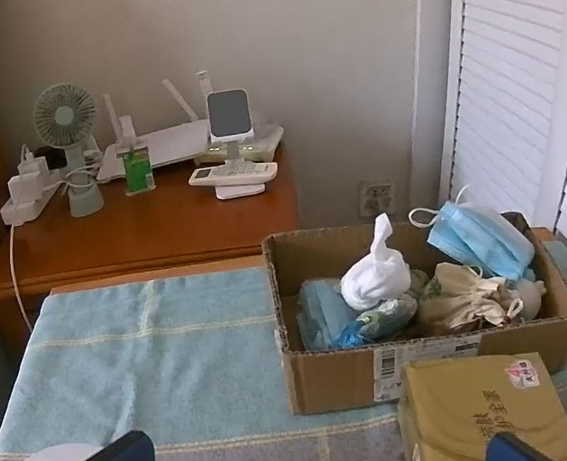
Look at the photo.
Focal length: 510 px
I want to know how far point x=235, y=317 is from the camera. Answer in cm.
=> 44.6
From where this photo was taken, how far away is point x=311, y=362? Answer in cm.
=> 31.2
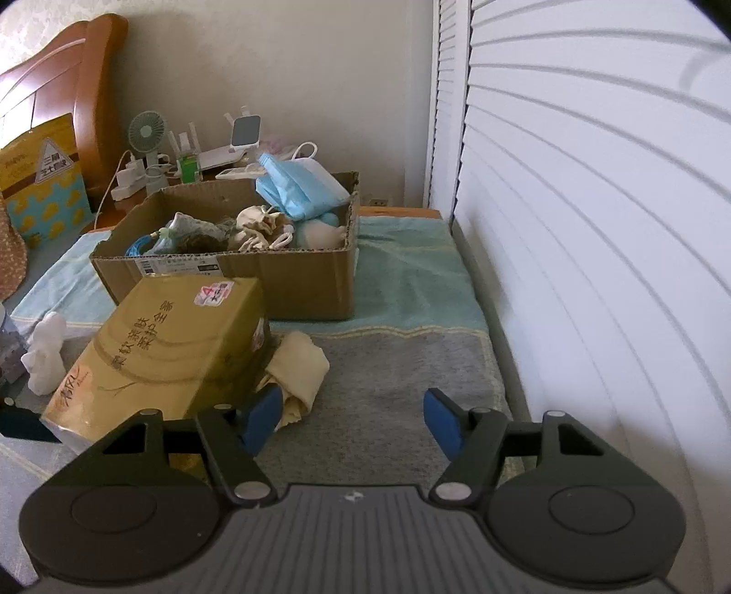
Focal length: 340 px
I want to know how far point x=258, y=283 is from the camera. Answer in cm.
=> 20.3
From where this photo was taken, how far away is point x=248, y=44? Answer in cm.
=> 64.8
